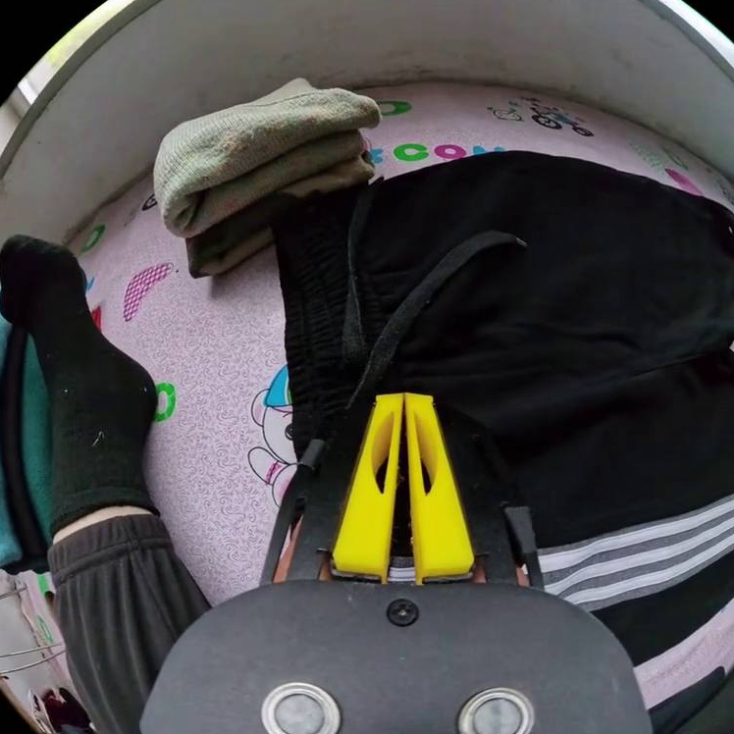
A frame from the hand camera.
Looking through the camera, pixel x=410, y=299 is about 180 millimetres away.
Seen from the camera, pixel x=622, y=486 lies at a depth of 133 millimetres.
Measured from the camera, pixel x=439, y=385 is 176 millimetres away.
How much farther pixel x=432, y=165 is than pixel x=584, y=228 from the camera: 48 millimetres.
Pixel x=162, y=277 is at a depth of 295 millimetres.
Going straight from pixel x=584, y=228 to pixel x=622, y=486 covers 242 millimetres.
